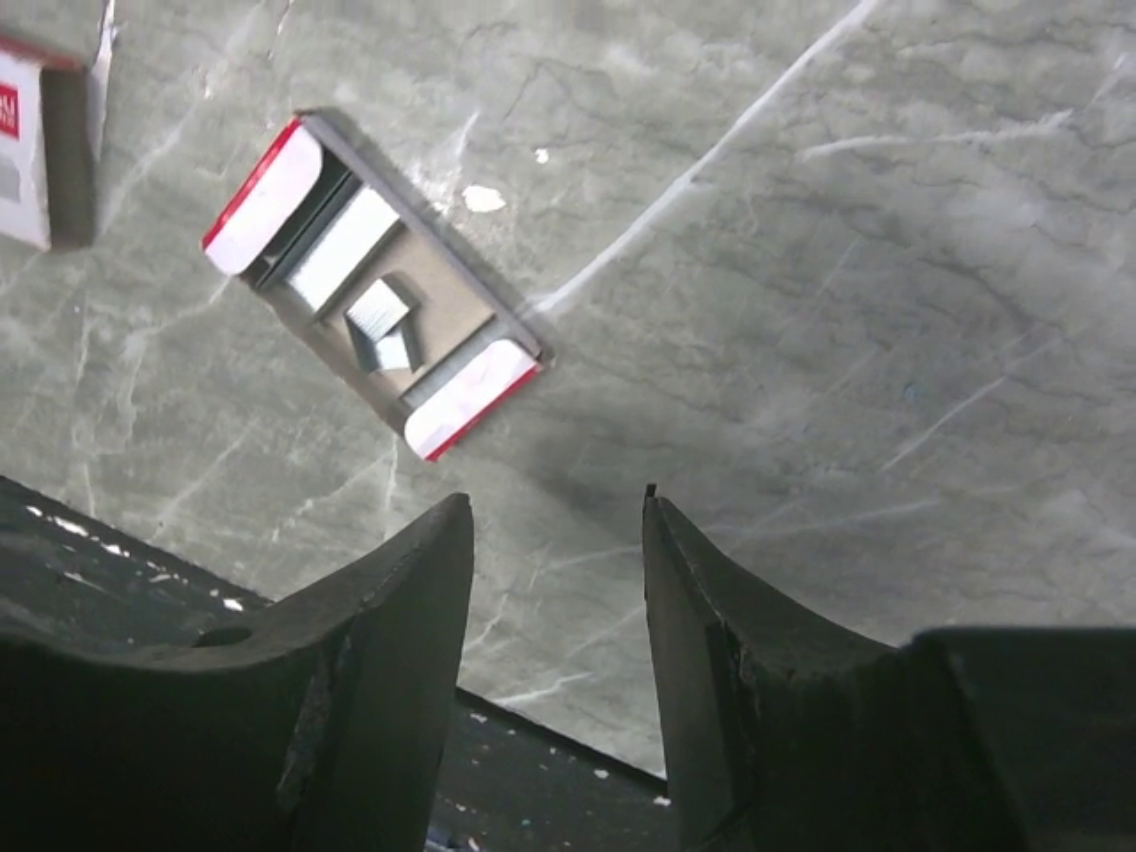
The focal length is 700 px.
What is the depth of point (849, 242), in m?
0.138
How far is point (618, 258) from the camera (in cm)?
14.6
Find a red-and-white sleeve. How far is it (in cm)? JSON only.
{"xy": [27, 144], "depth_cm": 14.3}
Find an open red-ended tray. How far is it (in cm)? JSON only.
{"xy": [263, 194], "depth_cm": 14.1}
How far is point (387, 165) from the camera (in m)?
0.145
